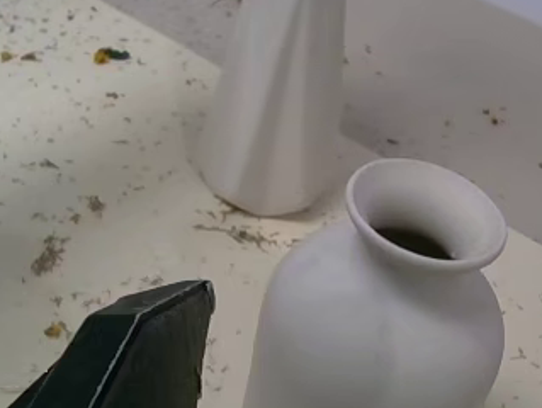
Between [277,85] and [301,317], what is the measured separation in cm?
17.4

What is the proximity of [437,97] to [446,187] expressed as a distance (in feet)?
1.190

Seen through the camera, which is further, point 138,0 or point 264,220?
point 138,0

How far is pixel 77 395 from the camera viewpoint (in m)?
0.068

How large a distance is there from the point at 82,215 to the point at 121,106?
10.9cm

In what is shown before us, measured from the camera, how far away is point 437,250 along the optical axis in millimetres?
196

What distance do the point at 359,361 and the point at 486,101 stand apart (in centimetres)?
42.7

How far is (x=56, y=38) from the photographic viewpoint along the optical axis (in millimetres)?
502

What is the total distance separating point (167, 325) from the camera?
0.085m

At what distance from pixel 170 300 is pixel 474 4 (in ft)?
2.388

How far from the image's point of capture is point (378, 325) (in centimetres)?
17.4

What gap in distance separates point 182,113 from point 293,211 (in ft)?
0.391

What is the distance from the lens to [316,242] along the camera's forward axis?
0.654ft

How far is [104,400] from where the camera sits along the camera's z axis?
67mm

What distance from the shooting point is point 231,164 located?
1.206ft

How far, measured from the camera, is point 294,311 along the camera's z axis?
191 mm

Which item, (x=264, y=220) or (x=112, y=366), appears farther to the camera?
(x=264, y=220)

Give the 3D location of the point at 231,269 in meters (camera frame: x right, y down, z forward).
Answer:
(-0.019, 0.033, 0.349)

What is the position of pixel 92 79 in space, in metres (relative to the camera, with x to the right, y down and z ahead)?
(-0.115, -0.082, 0.468)

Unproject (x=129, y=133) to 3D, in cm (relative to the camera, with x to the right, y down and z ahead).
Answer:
(-8.4, -4.3, 42.8)

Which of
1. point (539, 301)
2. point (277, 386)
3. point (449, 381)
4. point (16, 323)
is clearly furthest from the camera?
point (539, 301)

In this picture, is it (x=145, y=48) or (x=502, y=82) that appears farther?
(x=502, y=82)

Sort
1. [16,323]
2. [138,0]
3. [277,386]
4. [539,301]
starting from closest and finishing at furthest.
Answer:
[277,386] → [16,323] → [539,301] → [138,0]
